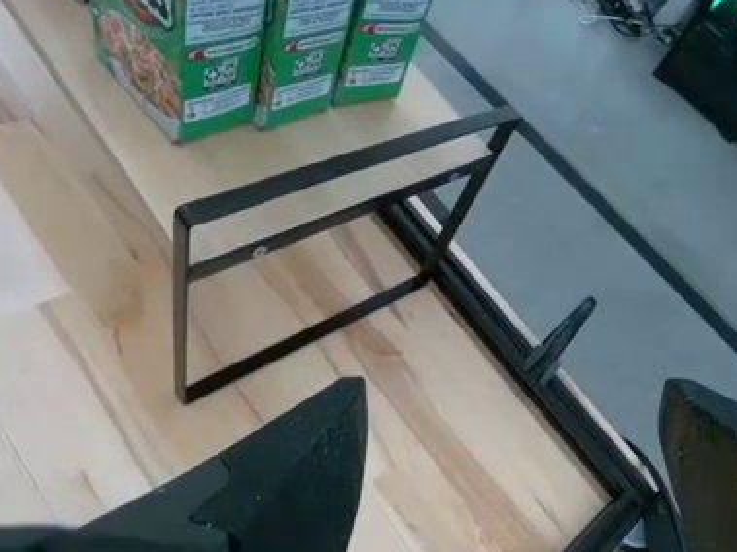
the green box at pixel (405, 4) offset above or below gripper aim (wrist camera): 8 centimeters up
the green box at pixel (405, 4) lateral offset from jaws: 4 centimeters to the left
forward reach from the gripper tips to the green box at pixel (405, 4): 25 centimeters
